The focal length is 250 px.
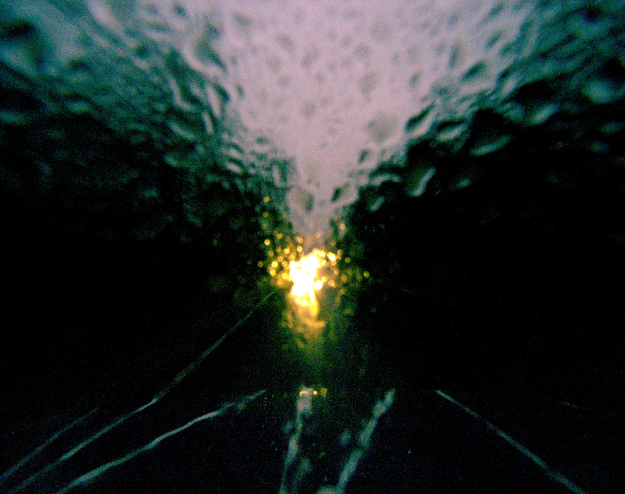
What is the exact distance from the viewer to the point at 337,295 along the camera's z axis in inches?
444

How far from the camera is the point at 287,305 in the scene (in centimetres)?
943

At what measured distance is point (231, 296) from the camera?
9.16 m

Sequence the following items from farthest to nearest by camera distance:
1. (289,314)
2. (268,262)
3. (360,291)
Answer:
1. (268,262)
2. (360,291)
3. (289,314)

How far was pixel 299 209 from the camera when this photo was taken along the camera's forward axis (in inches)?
1456

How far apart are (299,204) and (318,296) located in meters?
26.6

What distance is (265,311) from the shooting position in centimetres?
842

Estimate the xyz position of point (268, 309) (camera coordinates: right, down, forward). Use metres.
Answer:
(-1.50, 2.13, 8.60)

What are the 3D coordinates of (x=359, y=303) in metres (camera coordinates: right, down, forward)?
(1.74, 2.07, 9.27)

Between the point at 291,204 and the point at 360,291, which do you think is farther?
the point at 291,204

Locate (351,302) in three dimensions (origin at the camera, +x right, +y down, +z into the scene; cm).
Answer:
(149, 211, 962)

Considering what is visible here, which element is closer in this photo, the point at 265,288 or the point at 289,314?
the point at 289,314

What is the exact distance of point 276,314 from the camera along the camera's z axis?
7.82m

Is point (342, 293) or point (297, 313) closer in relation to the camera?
point (297, 313)

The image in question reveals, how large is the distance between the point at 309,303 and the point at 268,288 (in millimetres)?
6918

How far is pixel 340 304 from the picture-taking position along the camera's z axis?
9073 millimetres

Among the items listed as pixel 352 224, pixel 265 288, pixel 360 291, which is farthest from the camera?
pixel 352 224

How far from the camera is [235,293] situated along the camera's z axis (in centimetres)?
934

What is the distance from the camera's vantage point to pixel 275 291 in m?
13.8

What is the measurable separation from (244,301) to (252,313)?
114 inches

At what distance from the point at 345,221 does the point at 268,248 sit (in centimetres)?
2348

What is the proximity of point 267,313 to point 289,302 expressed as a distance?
86.1 inches

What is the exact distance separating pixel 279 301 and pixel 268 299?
3.48 ft
